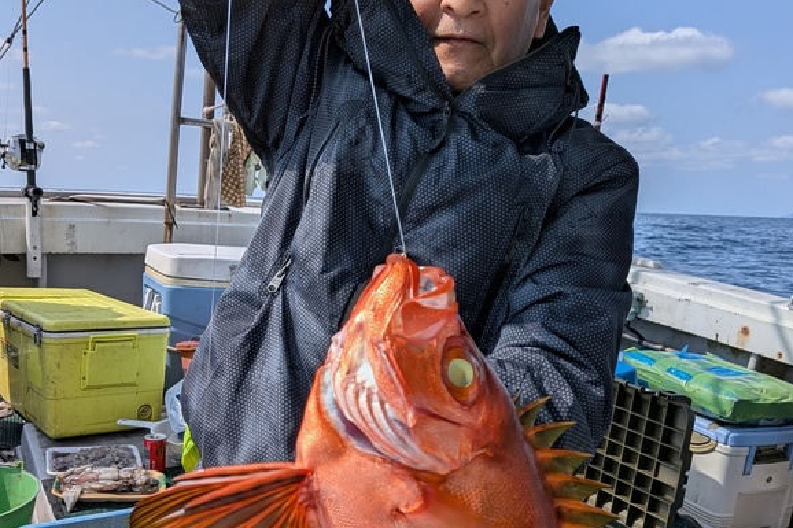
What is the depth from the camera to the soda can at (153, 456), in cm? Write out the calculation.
Opposite edges: (157, 436), (156, 471)
Physical size across the view ≈ 10.8 cm
Apparent size = √((157 - 156)² + (471 - 436)²) = 35 px
Focal length ≈ 810 px
Distance = focal length × physical size / apparent size = 810 × 10.8 / 35 = 249.9 cm
